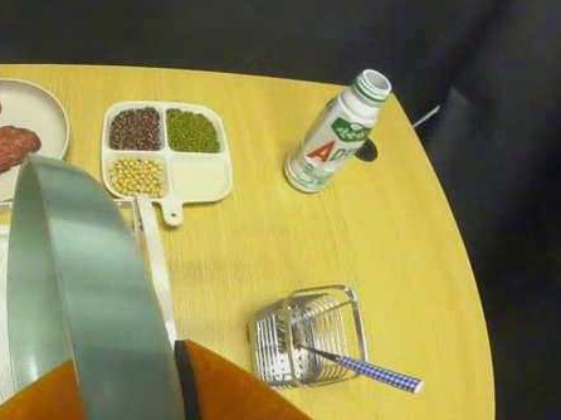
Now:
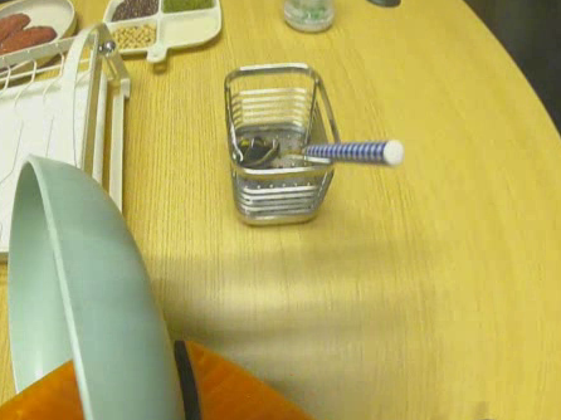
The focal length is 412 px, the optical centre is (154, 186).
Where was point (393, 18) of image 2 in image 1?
[369, 172]
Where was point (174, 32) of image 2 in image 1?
[182, 178]
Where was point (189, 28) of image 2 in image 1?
[198, 175]
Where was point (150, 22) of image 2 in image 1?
[156, 158]
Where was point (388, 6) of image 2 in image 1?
[367, 160]
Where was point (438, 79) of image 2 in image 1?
[404, 249]
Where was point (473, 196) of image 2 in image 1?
[419, 357]
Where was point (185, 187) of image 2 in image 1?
hidden
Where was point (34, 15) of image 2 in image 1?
[7, 105]
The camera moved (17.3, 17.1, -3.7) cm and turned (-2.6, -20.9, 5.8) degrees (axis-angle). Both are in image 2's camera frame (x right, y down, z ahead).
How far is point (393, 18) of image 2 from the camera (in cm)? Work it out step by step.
Same point in image 1: (369, 172)
Lens distortion: too large to triangulate
Depth by eye ≈ 42.8 cm
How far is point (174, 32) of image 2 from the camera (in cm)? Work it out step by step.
Same point in image 1: (182, 178)
Lens distortion: too large to triangulate
Depth by eye ≈ 47.3 cm
